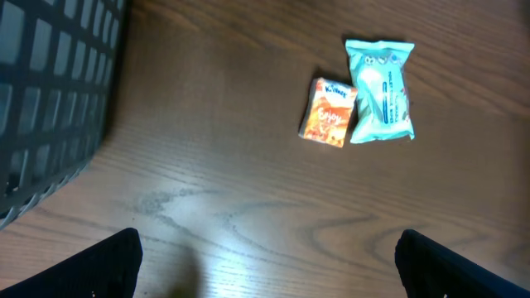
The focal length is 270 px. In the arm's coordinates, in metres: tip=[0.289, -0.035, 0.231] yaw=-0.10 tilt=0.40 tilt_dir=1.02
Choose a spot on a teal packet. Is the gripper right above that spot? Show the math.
Teal packet: pixel (378, 58)
Where the gripper would land: (231, 157)
Offset right in the picture ≈ 0.167 m
Offset up in the picture ≈ 0.118 m
Picture right, in the arm's axes = (cos(yaw), sin(yaw)) = (cos(-0.10), sin(-0.10)) = (0.995, -0.100)
Picture up, in the arm's axes = (-sin(yaw), cos(yaw)) = (0.100, 0.995)
Move = offset right × picture right + offset up × picture up = 0.167 × (0.995, -0.100) + 0.118 × (0.100, 0.995) = (0.178, 0.101) m
Target = tip + move = (0.289, -0.035) + (0.178, 0.101) = (0.467, 0.066) m
Length of the move = √(0.178² + 0.101²) = 0.205 m
Lined up (within 0.02 m)? 0.205 ≥ 0.02, so no
